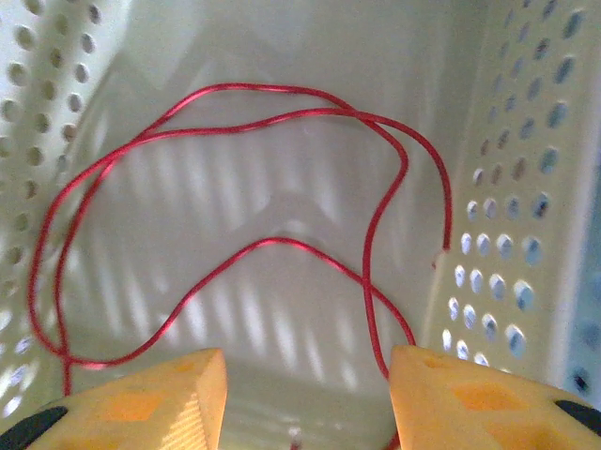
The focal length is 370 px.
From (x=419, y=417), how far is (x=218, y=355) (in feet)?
0.15

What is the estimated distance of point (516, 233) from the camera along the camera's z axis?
0.12 metres

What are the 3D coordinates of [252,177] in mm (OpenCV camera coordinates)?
(-26, -24, 188)

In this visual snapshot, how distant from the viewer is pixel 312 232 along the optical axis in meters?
0.18

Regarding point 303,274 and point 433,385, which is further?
point 303,274

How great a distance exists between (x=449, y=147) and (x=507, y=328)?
0.310 ft

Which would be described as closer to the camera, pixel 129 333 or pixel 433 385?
pixel 433 385

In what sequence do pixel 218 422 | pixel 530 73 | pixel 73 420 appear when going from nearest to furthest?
pixel 73 420, pixel 218 422, pixel 530 73

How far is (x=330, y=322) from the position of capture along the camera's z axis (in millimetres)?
184

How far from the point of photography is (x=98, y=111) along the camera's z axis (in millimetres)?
190

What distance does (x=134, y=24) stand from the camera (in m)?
0.19

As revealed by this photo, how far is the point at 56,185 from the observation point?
174mm

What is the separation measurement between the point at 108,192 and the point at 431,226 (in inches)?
6.58

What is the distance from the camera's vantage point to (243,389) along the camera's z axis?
0.19m

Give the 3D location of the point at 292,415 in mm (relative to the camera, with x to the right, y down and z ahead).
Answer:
(-5, 97, 184)

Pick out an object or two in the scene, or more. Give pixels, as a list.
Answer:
- red cable [274,240]

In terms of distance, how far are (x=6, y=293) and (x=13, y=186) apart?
1.87 inches

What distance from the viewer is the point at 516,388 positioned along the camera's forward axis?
0.07 meters
